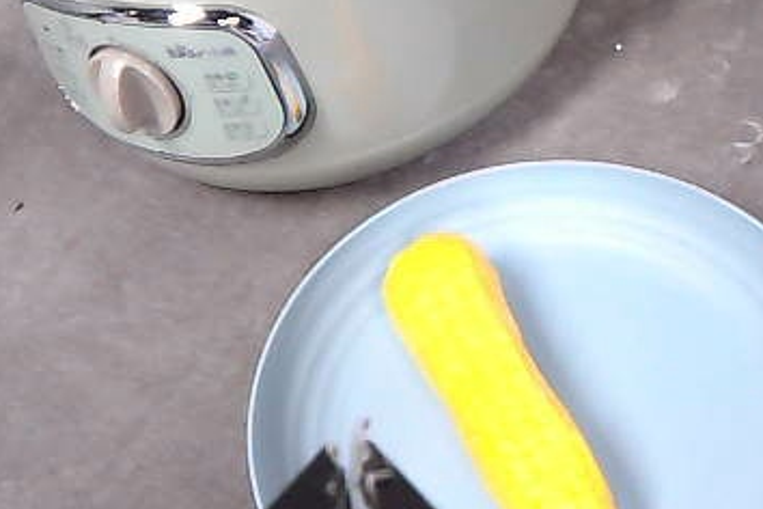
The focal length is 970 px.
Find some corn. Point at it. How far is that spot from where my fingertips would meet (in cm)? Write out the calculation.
Where the fingertips would meet: pixel (350, 469), depth ≈ 13.4 cm
Corn: pixel (501, 397), depth ≈ 32.2 cm
Ahead = object depth - fingertip depth = 32.2 - 13.4 = 18.8 cm
Right of the fingertips ≈ 5.0 cm
Down from the fingertips ≈ 1.3 cm
Straight-line distance = √(ahead² + right² + down²) = √(18.8² + 5.0² + 1.3²) = 19.5 cm
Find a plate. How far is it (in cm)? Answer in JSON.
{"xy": [720, 393], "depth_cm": 33.1}
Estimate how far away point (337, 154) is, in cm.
37.8
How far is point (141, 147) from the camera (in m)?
0.38
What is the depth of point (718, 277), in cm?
35.1
